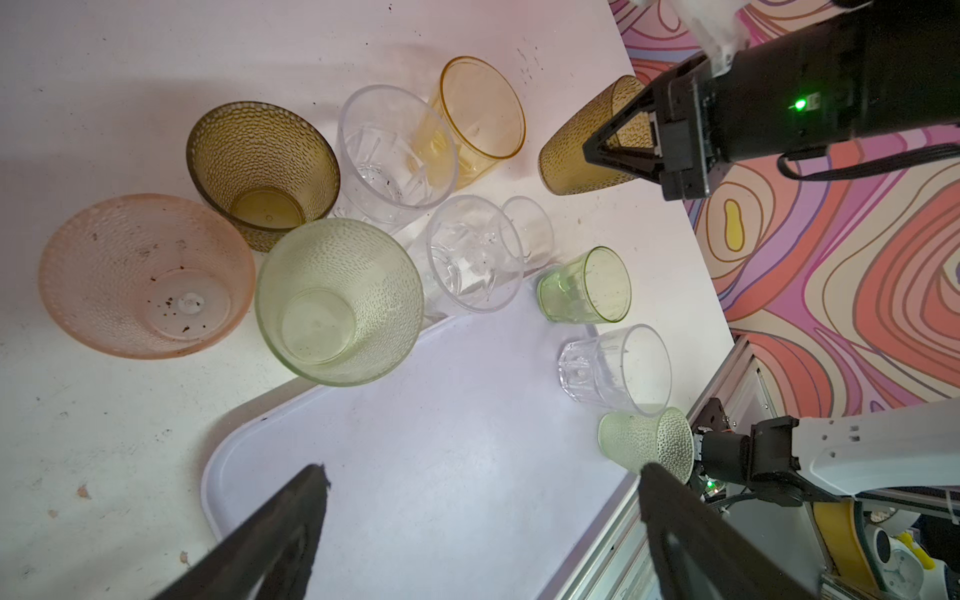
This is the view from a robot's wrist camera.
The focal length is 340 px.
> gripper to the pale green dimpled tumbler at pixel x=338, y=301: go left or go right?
left
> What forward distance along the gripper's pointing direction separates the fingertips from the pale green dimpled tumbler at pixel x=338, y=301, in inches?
about 6.9 in
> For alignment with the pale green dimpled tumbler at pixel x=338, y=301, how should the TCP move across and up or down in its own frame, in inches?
4.4 in left / 1.4 in down
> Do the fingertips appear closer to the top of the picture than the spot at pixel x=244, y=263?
no
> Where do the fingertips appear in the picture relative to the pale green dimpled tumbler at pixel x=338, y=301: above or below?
below
